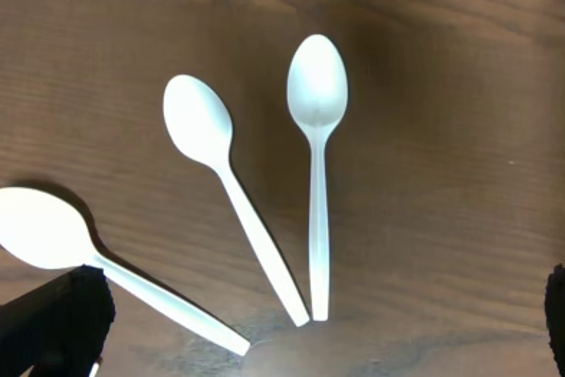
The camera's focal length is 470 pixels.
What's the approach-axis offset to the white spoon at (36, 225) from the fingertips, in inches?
5.6 inches
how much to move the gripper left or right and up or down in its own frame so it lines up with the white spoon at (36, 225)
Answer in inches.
left 6.4 inches, down 3.7 inches
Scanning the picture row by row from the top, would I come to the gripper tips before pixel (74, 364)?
yes
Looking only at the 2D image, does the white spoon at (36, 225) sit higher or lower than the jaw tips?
higher
